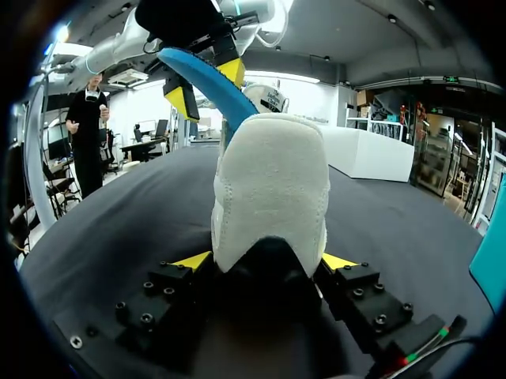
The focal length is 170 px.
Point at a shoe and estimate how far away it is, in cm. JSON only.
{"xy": [273, 190], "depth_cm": 7.2}
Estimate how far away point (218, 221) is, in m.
0.08
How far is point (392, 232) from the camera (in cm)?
18.3
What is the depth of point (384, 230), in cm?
19.0
